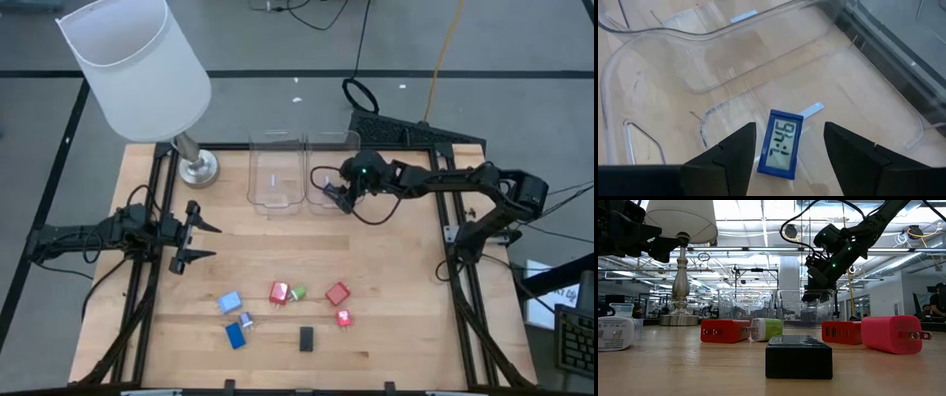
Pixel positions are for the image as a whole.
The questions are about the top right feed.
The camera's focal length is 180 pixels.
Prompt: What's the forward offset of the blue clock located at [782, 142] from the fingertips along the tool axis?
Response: 4.6 centimeters.

